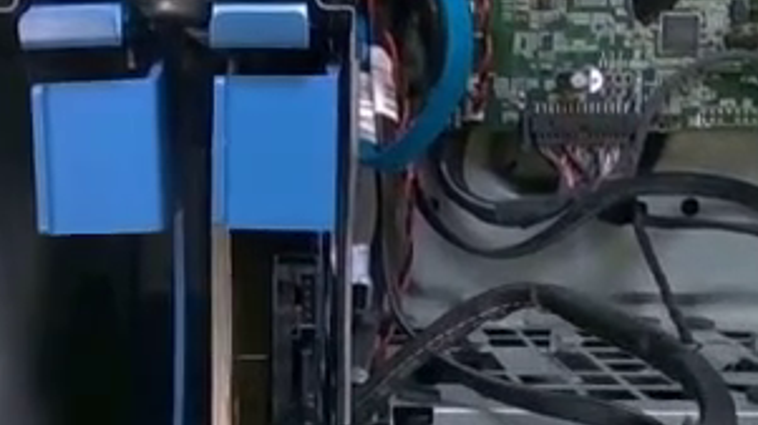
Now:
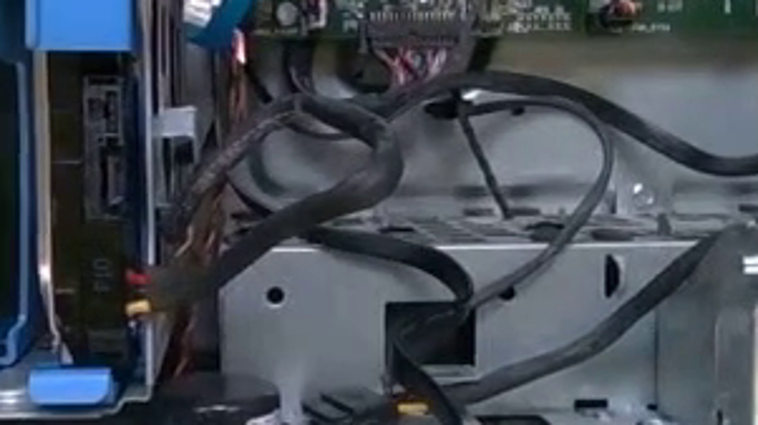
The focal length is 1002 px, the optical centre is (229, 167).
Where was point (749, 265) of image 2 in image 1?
out of view
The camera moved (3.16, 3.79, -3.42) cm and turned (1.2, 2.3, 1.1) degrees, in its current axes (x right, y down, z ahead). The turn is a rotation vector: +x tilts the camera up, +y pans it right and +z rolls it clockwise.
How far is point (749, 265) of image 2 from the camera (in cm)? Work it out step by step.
Same point in image 1: out of view, so can't triangulate
Depth: about 20.6 cm
